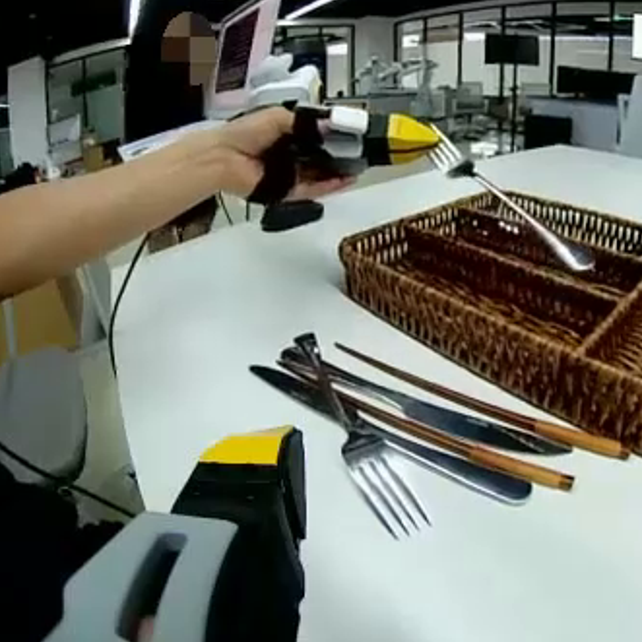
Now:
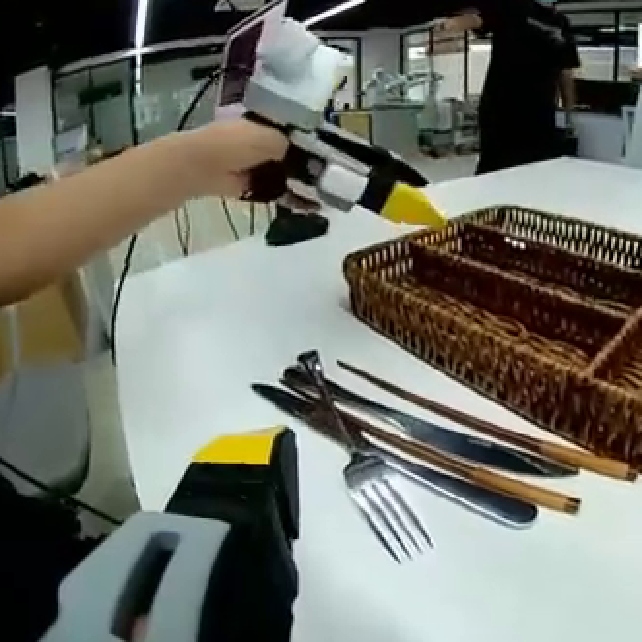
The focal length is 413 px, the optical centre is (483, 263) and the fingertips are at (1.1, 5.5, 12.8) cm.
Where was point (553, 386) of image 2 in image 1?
[547, 366]
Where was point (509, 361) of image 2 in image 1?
[503, 342]
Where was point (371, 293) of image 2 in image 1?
[367, 276]
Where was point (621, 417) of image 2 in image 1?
[613, 397]
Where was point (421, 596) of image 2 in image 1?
[420, 576]
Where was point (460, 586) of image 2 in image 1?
[458, 564]
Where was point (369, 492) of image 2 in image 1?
[367, 471]
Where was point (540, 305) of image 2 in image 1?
[533, 288]
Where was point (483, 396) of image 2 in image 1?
[478, 376]
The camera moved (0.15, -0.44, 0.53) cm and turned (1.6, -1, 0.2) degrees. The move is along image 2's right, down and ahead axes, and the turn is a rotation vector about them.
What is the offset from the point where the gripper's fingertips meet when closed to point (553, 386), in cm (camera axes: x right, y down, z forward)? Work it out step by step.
Same point in image 1: (547, 366)
Lens distortion: small
Corrected for the turn = (547, 366) rotated by (-1.6, 1, -0.2) degrees = (555, 378)
Disparity in y = 378 - 386 = -8 px, too small to triangulate
Depth by eye ≈ 24.2 cm
Right of the camera ≈ 4.3 cm
Down from the camera ≈ 7.5 cm
Offset = (right, down, depth) - fingertips = (4.3, 7.5, 24.2) - (1.1, 5.5, 12.8) = (3.2, 2.0, 11.4) cm
Between the fingers? no
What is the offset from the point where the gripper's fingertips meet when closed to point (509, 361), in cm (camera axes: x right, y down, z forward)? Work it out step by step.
Same point in image 1: (503, 342)
Lens distortion: small
Corrected for the turn = (503, 342) rotated by (-1.6, 1, -0.2) degrees = (511, 354)
Disparity in y = 354 - 361 = -7 px, too small to triangulate
Depth by eye ≈ 26.2 cm
Right of the camera ≈ 1.7 cm
Down from the camera ≈ 6.4 cm
Offset = (right, down, depth) - fingertips = (1.7, 6.4, 26.2) - (1.1, 5.5, 12.8) = (0.6, 0.9, 13.4) cm
Between the fingers? no
